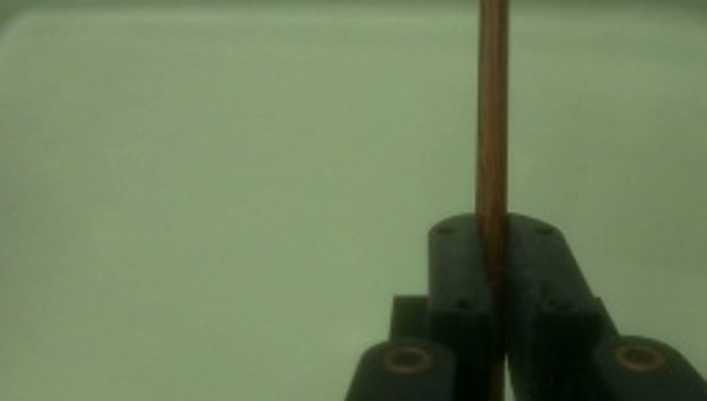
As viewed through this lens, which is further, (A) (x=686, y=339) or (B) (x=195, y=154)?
(B) (x=195, y=154)

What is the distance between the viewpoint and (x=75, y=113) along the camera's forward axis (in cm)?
29.2

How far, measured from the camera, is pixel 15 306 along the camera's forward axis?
0.952 feet

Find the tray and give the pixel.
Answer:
(200, 170)

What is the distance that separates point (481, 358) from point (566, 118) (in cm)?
10.2

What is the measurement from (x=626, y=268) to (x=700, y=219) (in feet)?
0.067

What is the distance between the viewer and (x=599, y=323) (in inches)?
2.65

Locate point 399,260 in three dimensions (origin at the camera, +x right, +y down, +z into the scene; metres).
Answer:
(0.014, 0.018, 0.175)

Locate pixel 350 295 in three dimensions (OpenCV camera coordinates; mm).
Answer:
(0, 29, 182)

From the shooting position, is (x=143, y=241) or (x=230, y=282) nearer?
(x=230, y=282)

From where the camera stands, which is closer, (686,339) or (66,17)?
(686,339)

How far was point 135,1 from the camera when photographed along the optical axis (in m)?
0.275

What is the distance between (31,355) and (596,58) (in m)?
0.259

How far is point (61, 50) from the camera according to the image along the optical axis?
31.1 cm

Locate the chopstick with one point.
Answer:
(492, 61)

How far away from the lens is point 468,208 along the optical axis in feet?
0.539

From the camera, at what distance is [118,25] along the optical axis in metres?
0.286

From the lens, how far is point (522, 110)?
16.1 centimetres

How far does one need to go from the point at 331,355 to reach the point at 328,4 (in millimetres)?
118
